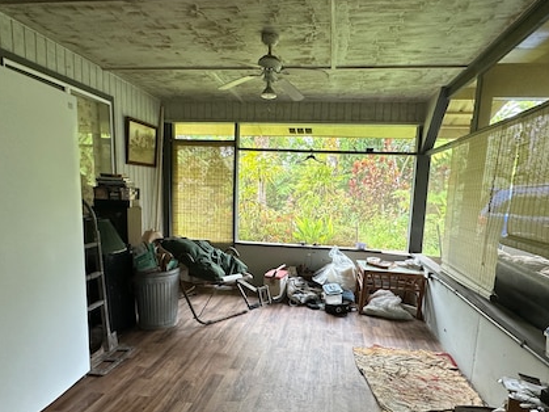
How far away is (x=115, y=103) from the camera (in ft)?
13.1

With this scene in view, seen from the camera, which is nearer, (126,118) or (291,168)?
(126,118)

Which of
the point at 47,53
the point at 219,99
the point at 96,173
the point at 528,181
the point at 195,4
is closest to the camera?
the point at 528,181

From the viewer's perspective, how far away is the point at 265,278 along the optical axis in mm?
4482

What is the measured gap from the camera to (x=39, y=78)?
304 cm

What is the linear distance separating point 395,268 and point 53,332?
3.41 m

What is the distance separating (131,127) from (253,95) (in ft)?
5.10

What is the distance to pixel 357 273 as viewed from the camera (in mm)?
4386

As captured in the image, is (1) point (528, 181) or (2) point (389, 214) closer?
(1) point (528, 181)

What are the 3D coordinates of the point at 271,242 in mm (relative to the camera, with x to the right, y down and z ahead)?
(-27, 578, 5060)

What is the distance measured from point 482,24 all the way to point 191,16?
204 cm

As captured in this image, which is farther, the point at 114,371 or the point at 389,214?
the point at 389,214

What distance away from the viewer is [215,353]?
2818 mm

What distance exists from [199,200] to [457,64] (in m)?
3.56

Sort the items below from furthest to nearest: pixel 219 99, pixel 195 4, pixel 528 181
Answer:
pixel 219 99
pixel 195 4
pixel 528 181

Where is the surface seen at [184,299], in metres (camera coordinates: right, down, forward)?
(-1.20, 1.28, 4.43)

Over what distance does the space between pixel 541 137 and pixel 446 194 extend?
65.2 inches

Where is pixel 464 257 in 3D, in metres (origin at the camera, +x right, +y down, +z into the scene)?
(1.66, 0.46, 2.80)

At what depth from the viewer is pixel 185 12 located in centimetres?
251

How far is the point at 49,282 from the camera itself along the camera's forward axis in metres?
2.07

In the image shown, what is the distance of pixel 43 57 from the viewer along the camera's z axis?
3055 mm

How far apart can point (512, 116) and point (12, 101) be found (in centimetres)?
296

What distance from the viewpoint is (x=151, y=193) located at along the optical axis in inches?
188
